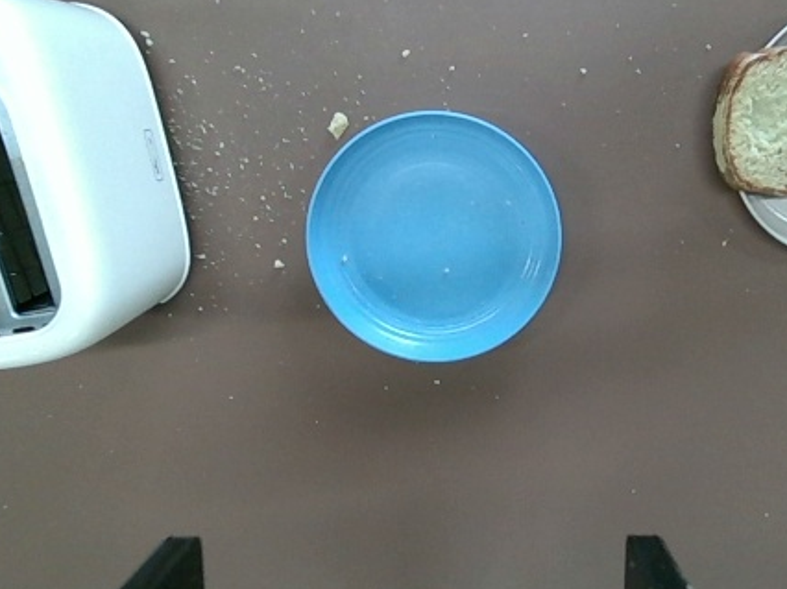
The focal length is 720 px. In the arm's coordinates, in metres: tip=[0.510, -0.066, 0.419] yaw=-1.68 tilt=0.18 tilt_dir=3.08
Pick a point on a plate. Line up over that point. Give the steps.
Plate: at (433, 209)
Where the gripper would land: (443, 217)
Error right in the image ~ -0.009 m
Error up in the image ~ 0.006 m
Image right, in the arm's axes = (cos(yaw), sin(yaw)) = (cos(-1.68), sin(-1.68)) = (-0.109, -0.994)
Image up, in the arm's axes = (-sin(yaw), cos(yaw)) = (0.994, -0.109)
Move = error right * image right + error up * image up = -0.009 * (-0.109, -0.994) + 0.006 * (0.994, -0.109) = (0.007, 0.008) m
Target = tip + move = (0.510, -0.066) + (0.007, 0.008) = (0.517, -0.058) m
Distance to move = sqrt(0.007**2 + 0.008**2) = 0.011 m
Lined up before the move (within 0.02 m)? 0.011 < 0.02, so yes
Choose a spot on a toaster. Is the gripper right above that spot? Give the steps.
Toaster: at (26, 89)
Where the gripper would land: (443, 217)
Error right in the image ~ -0.226 m
Error up in the image ~ 0.106 m
Image right, in the arm's axes = (cos(yaw), sin(yaw)) = (cos(-1.68), sin(-1.68)) = (-0.109, -0.994)
Image up, in the arm's axes = (-sin(yaw), cos(yaw)) = (0.994, -0.109)
Move = error right * image right + error up * image up = -0.226 * (-0.109, -0.994) + 0.106 * (0.994, -0.109) = (0.130, 0.213) m
Target = tip + move = (0.510, -0.066) + (0.130, 0.213) = (0.640, 0.147) m
Distance to move = sqrt(0.130**2 + 0.213**2) = 0.250 m
Lined up (within 0.02 m)? 0.250 >= 0.02, so no
